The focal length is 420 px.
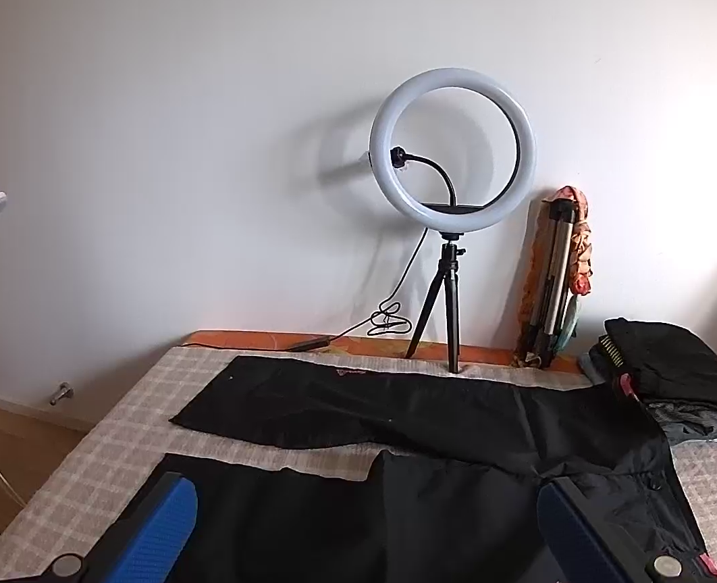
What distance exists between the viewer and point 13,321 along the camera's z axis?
871mm

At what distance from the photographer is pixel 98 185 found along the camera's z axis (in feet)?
2.267

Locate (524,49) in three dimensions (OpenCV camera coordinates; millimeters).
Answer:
(239, -369, 507)

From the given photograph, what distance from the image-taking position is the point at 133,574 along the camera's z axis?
6.2 centimetres

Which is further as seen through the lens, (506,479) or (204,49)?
(204,49)

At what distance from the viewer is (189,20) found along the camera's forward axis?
1.822 ft

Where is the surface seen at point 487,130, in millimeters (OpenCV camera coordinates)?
(185, -240, 557)

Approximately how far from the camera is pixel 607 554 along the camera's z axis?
61 mm

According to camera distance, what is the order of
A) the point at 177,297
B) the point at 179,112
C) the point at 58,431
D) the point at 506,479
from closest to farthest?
1. the point at 506,479
2. the point at 179,112
3. the point at 177,297
4. the point at 58,431

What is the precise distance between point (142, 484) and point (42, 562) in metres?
0.159

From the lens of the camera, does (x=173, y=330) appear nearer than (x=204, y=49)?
No

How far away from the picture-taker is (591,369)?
561 millimetres

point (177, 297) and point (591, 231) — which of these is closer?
point (591, 231)

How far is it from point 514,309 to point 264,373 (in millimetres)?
429

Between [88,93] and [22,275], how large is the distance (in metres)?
0.503

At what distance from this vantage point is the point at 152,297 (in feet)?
2.556

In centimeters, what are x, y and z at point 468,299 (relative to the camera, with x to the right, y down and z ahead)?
(18.4, 1.1, 68.3)

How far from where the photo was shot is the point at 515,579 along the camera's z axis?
0.793 ft

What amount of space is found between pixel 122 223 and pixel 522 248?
2.398 feet

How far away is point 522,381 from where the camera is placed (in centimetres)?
62.2

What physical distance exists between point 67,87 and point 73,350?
0.633 metres

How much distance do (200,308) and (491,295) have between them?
54.2cm

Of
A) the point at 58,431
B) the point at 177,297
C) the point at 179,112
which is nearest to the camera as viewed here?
the point at 179,112
